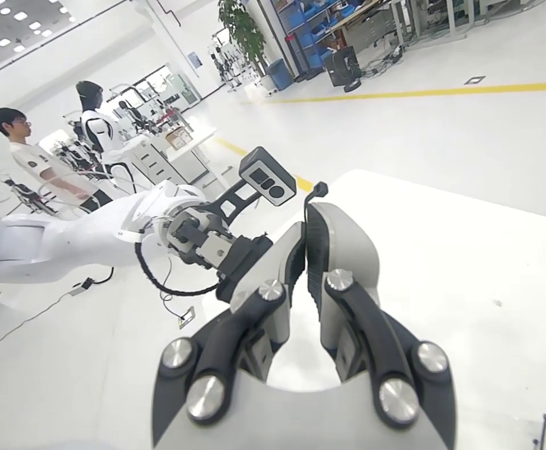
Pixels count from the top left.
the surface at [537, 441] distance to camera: 0.2 m.
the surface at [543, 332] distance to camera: 0.3 m.
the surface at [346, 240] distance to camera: 0.1 m.
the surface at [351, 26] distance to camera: 3.4 m.
